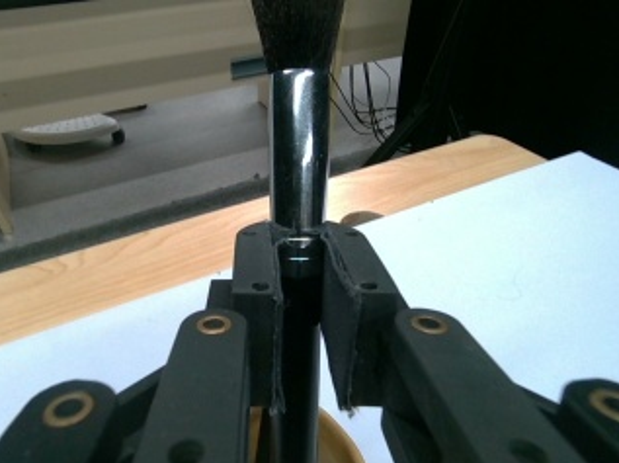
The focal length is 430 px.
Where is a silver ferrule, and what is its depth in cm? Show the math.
Location: (297, 110)
Edge pixels: (299, 69), (299, 233)
Span in pixels = 233 - 69 = 164 px
Real span ~ 3.2 cm
Distance from the camera = focal length * real span / span in pixels = 430 * 3.2 / 164 = 8.4 cm
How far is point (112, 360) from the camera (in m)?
0.253
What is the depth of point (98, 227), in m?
1.351
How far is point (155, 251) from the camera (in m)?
0.357
